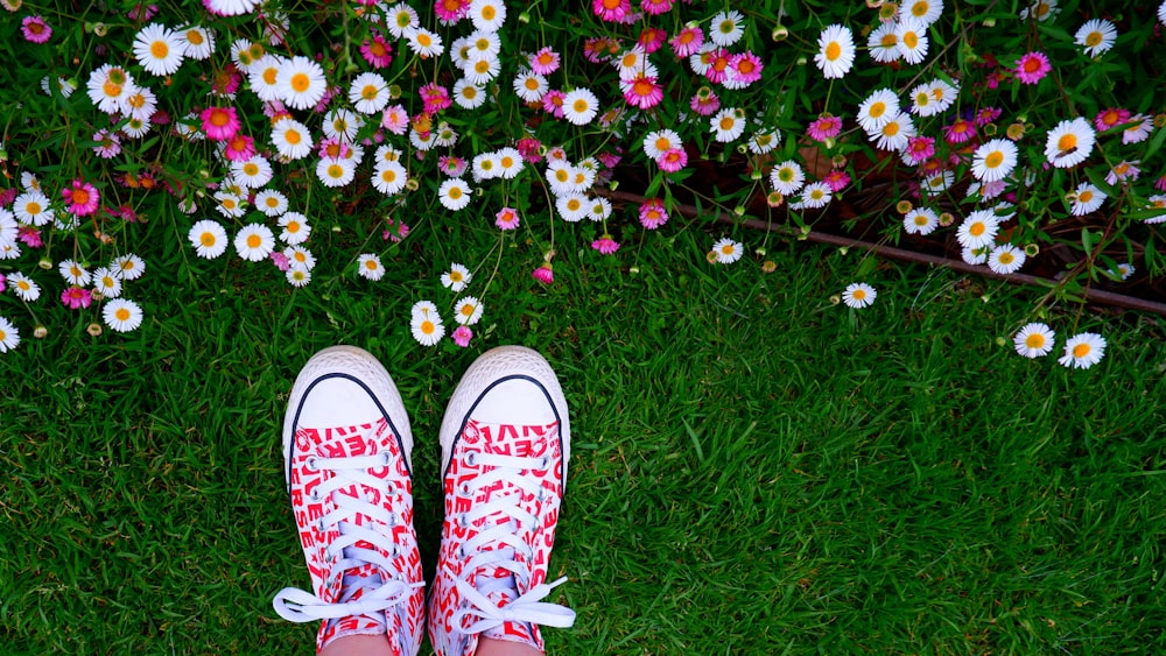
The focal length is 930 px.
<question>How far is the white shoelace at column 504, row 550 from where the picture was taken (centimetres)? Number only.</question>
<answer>69.6</answer>
